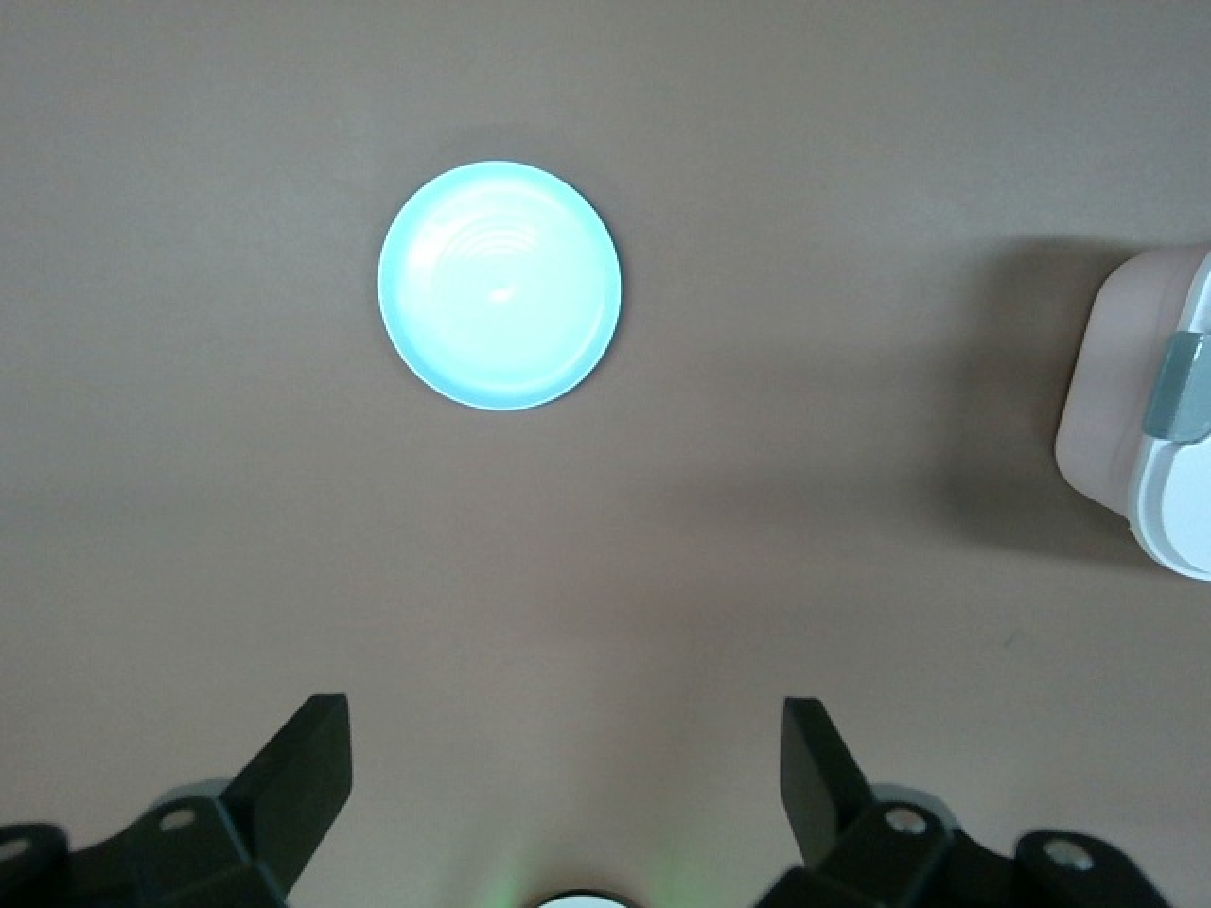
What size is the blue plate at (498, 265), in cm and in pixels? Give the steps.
True size ≈ 18.6 cm
Edges: (499, 163), (499, 409)
Apparent size = 409 − 163 = 246 px
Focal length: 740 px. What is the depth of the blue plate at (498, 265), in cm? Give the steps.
Depth = focal length × true size ÷ apparent size = 740 × 18.6 ÷ 246 = 56.0 cm
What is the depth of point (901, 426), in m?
0.599
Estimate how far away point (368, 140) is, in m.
0.556
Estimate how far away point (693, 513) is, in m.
0.618
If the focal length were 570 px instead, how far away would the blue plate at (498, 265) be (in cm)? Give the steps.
Depth = focal length × true size ÷ apparent size = 570 × 18.6 ÷ 246 = 43.1 cm
